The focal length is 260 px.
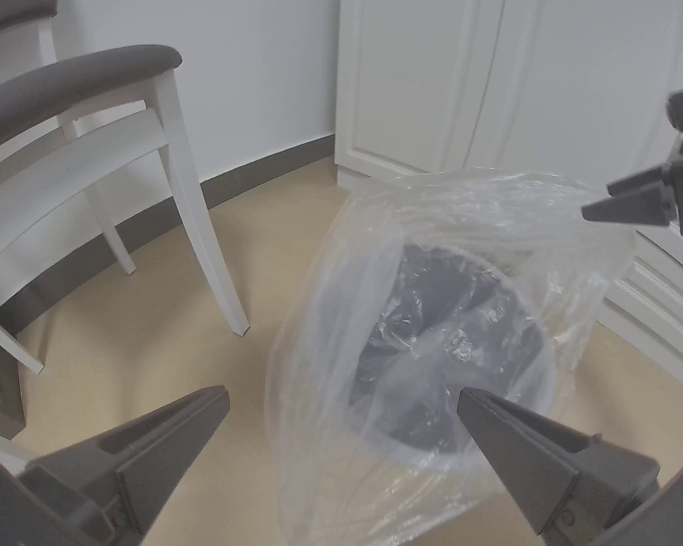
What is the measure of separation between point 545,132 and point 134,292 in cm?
96.0

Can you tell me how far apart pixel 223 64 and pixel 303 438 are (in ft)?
2.832

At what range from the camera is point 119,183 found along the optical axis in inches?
19.10

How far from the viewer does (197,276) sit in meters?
0.549

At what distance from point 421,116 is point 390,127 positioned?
0.093 m

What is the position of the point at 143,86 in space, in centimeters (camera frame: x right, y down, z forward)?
(-18.1, -17.0, 16.2)

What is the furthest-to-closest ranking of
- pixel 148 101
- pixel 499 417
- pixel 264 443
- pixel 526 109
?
pixel 526 109
pixel 264 443
pixel 148 101
pixel 499 417

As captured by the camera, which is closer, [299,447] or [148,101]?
[148,101]

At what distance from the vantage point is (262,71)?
0.620m

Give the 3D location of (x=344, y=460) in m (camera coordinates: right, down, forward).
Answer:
(0.005, 0.271, 0.321)

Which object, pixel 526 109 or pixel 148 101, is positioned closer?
pixel 148 101

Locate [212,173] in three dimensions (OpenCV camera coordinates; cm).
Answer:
(-38.9, -30.0, 69.1)

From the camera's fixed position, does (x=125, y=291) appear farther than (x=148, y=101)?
Yes

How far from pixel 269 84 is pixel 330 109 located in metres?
0.324

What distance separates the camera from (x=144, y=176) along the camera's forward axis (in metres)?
0.531

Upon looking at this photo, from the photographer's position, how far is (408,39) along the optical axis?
441 millimetres

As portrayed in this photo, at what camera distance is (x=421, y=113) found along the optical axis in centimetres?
53.6

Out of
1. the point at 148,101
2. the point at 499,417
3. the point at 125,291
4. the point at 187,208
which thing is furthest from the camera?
the point at 125,291

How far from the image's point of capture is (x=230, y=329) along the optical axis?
1.519 ft

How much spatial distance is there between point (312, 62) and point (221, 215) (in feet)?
2.017

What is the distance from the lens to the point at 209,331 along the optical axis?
17.96 inches

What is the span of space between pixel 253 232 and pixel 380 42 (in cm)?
58.8

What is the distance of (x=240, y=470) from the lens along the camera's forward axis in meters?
0.299
